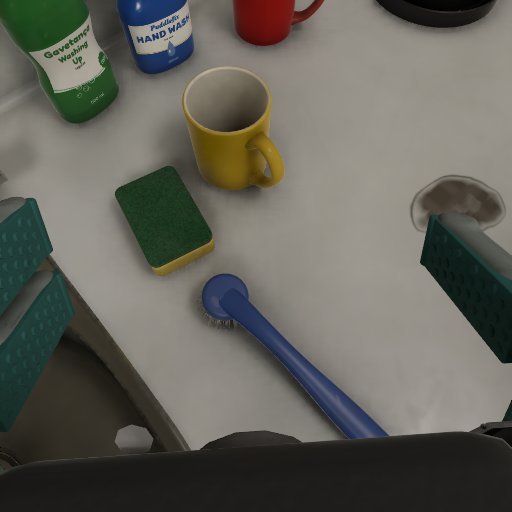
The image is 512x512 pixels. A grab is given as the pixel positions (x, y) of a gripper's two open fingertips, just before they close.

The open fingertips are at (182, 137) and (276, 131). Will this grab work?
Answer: Yes

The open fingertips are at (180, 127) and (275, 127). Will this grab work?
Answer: Yes

